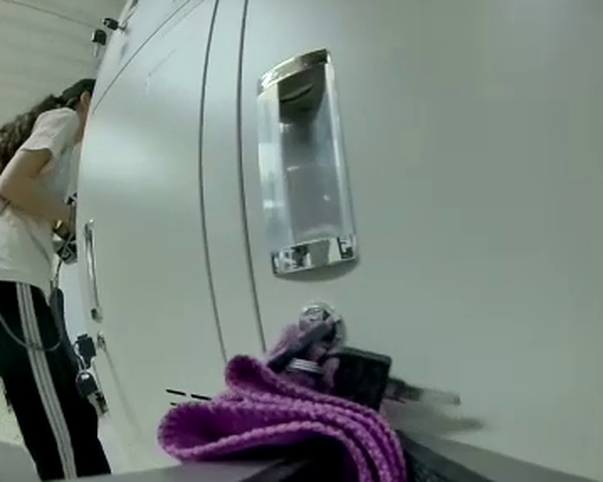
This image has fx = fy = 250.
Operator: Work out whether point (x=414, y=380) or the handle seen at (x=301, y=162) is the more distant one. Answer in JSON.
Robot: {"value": "handle seen at (x=301, y=162)"}
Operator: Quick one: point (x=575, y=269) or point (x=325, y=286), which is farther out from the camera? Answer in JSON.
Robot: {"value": "point (x=325, y=286)"}
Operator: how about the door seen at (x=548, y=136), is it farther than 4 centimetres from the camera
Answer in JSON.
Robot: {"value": true}
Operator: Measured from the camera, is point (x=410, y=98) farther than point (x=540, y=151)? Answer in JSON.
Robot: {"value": true}
